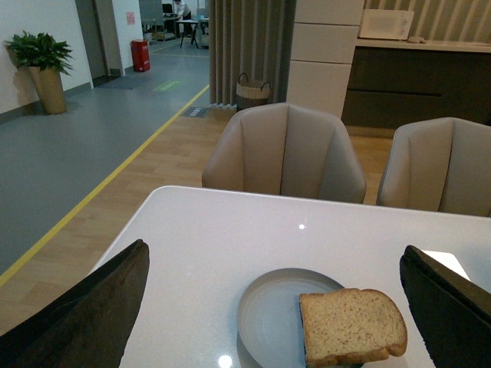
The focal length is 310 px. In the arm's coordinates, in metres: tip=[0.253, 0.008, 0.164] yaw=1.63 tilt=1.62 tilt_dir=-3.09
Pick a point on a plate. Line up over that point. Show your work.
Plate: pixel (268, 314)
Where the gripper would land: below the image
Error right in the image: about 0.041 m
Error up in the image: about 0.256 m
Image right, in the arm's axes = (cos(yaw), sin(yaw)) = (cos(1.63), sin(1.63)) = (-0.059, 0.998)
Image up, in the arm's axes = (-sin(yaw), cos(yaw)) = (-0.998, -0.059)
Move = error right * image right + error up * image up = 0.041 * (-0.059, 0.998) + 0.256 * (-0.998, -0.059) = (-0.258, 0.026) m
Goal = tip + move = (0.253, 0.008) + (-0.258, 0.026) = (-0.005, 0.034) m
Distance to move = sqrt((-0.258)^2 + 0.026^2) = 0.259 m
Already lined up (within 0.02 m)? 0.259 >= 0.02, so no
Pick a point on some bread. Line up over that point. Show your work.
Bread: pixel (352, 326)
Where the gripper would land: below the image
Error right in the image: about 0.152 m
Error up in the image: about 0.207 m
Image right, in the arm's axes = (cos(yaw), sin(yaw)) = (cos(1.63), sin(1.63)) = (-0.059, 0.998)
Image up, in the arm's axes = (-sin(yaw), cos(yaw)) = (-0.998, -0.059)
Move = error right * image right + error up * image up = 0.152 * (-0.059, 0.998) + 0.207 * (-0.998, -0.059) = (-0.216, 0.139) m
Goal = tip + move = (0.253, 0.008) + (-0.216, 0.139) = (0.037, 0.147) m
Distance to move = sqrt((-0.216)^2 + 0.139^2) = 0.257 m
Already lined up (within 0.02 m)? 0.257 >= 0.02, so no
